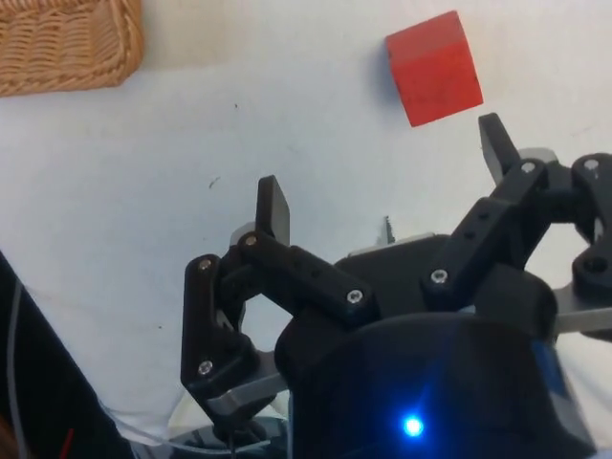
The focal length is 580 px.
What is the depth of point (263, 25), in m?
0.412
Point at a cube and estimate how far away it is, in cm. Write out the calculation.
Pixel: (433, 68)
Edge pixels: (417, 24), (449, 115)
Size in the image = √((449 − 417)² + (115 − 24)²) = 96 px
Actual size ≈ 6.7 cm
Distance = focal length × actual size ÷ size in the image = 580 × 6.7 ÷ 96 = 40.5 cm
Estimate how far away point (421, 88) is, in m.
0.380
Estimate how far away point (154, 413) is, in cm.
76.4
